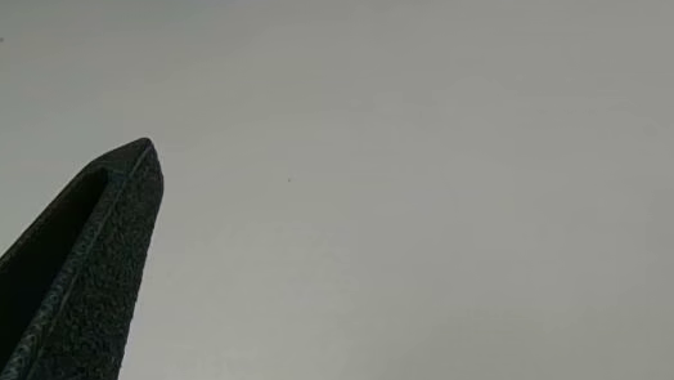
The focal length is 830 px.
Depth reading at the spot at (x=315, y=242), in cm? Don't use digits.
thirty-one centimetres

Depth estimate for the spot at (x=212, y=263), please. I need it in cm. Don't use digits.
thirty-one centimetres

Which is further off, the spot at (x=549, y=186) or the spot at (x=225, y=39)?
the spot at (x=225, y=39)

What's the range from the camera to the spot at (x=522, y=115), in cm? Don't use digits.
thirty-four centimetres

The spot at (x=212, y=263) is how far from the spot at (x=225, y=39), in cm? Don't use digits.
fifteen centimetres

